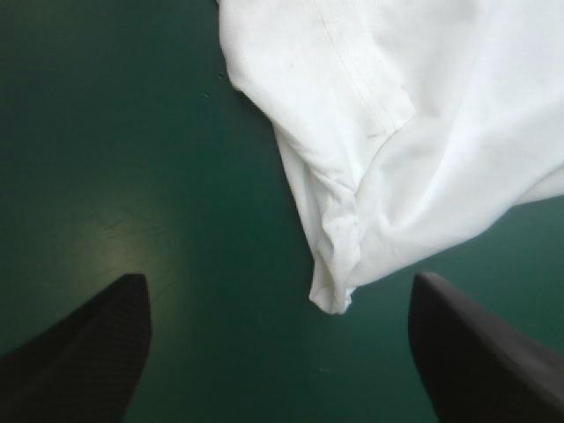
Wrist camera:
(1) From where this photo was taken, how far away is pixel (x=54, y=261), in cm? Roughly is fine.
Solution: It's roughly 27 centimeters from the lens.
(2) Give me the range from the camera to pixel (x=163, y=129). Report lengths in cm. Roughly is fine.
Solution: It's about 26 centimeters away.
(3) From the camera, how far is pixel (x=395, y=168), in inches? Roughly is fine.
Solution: Around 10 inches.
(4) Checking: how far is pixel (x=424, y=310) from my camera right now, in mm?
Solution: 109 millimeters, roughly.
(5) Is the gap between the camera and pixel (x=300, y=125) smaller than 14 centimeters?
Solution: Nope.
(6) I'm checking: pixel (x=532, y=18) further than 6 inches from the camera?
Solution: Yep.
